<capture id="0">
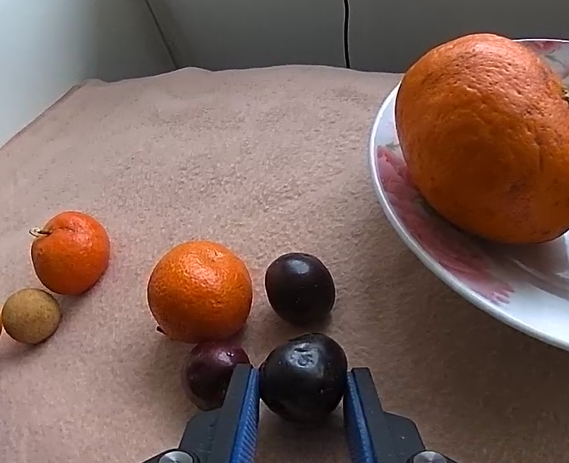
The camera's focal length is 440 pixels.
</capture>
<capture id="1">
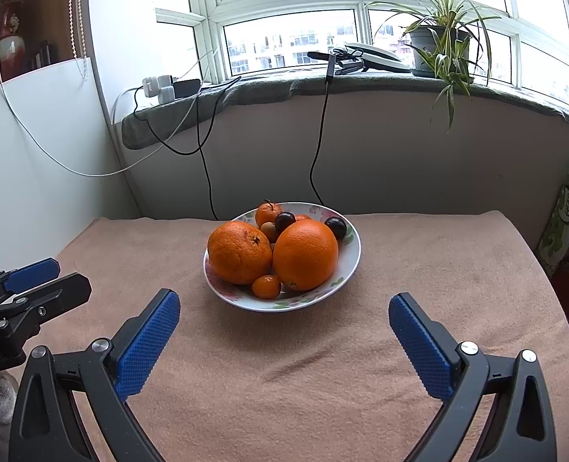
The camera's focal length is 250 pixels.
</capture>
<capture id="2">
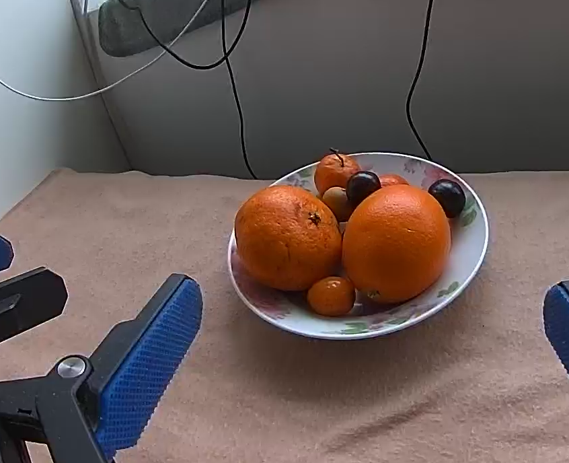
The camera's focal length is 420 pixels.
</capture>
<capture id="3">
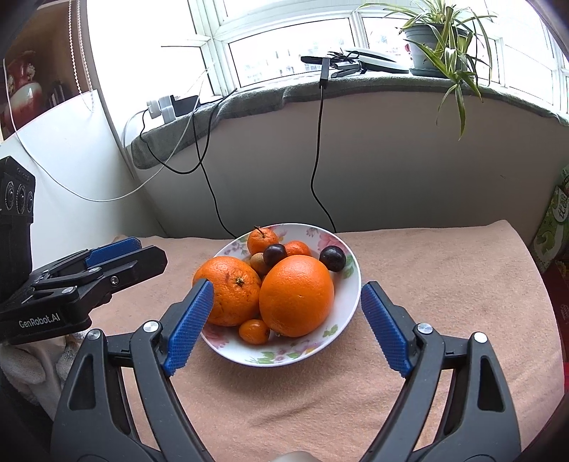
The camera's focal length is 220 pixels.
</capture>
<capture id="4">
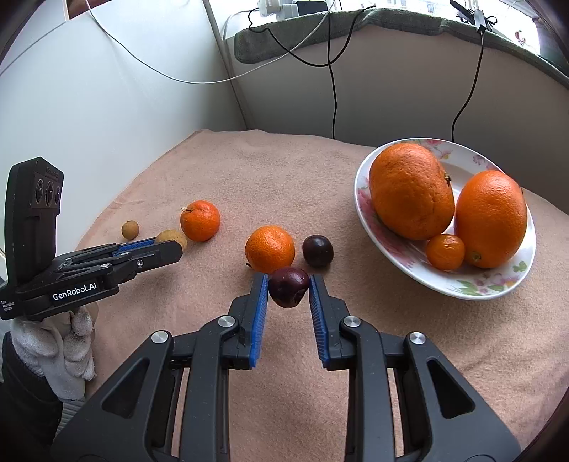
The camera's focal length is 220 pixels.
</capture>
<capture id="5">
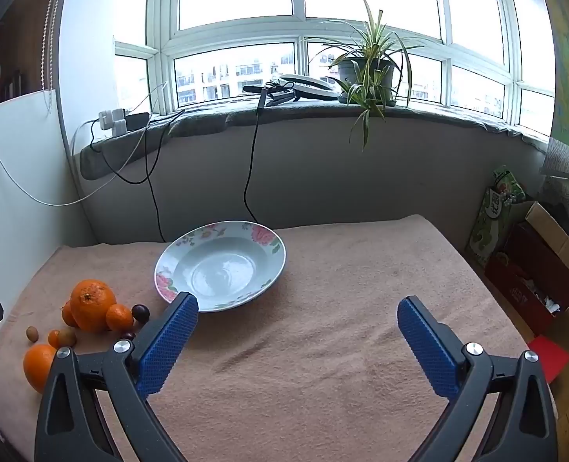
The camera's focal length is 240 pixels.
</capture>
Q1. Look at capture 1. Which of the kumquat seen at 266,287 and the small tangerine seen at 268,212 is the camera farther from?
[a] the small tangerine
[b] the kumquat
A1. [a] the small tangerine

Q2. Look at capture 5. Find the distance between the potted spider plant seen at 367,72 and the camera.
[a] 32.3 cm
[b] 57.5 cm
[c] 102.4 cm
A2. [a] 32.3 cm

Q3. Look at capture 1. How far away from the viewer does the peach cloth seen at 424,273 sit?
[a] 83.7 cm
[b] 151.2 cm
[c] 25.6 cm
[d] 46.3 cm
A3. [c] 25.6 cm

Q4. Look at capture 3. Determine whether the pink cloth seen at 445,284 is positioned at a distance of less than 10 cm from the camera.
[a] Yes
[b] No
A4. [b] No

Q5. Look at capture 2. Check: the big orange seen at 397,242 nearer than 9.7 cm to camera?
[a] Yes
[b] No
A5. [b] No

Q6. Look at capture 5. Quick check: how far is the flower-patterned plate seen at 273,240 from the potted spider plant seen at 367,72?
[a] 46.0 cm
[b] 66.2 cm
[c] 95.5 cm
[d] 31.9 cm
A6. [d] 31.9 cm

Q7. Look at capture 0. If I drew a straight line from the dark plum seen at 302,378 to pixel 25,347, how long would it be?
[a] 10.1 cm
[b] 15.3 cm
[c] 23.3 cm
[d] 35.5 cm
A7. [b] 15.3 cm

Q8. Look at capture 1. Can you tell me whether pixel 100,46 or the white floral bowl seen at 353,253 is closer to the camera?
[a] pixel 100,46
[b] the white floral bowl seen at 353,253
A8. [b] the white floral bowl seen at 353,253

